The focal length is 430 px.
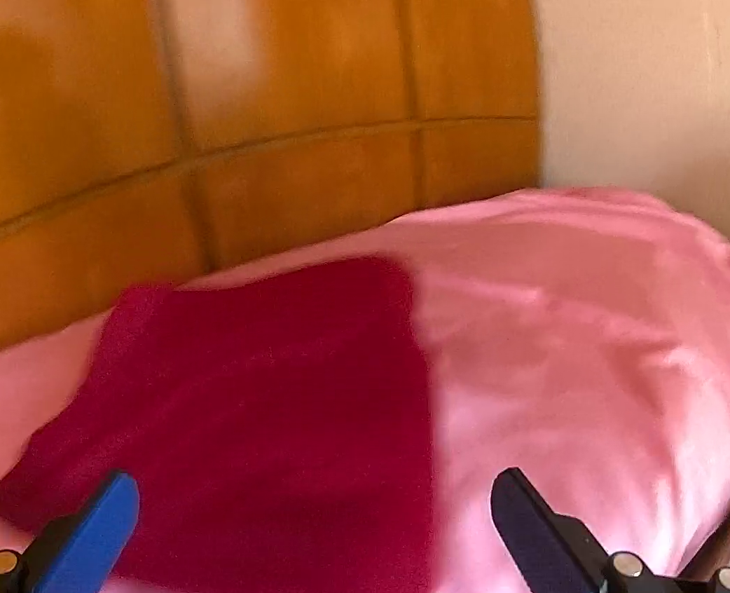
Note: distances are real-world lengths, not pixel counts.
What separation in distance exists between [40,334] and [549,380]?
0.61 m

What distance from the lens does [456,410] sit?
258 millimetres

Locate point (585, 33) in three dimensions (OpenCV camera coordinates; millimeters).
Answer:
(490, -579, 719)

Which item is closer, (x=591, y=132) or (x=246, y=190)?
(x=246, y=190)

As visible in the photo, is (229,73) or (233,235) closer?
(229,73)

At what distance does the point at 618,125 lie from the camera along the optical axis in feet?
2.46

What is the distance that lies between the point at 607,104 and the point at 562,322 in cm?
70.7

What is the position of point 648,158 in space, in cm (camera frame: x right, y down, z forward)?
(59.3, -30.3, 72.4)

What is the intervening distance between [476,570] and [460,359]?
0.17 m

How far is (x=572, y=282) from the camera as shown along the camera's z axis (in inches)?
15.33

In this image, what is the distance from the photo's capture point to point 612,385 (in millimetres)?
258

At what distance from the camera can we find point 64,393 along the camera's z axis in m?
0.31

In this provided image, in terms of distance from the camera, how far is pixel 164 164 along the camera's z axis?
508mm

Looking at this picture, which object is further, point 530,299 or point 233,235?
point 233,235

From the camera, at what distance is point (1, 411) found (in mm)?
290

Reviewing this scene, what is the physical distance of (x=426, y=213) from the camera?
2.236 feet

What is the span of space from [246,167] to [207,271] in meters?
0.16

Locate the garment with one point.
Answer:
(270, 424)

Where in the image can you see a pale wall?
(697, 38)
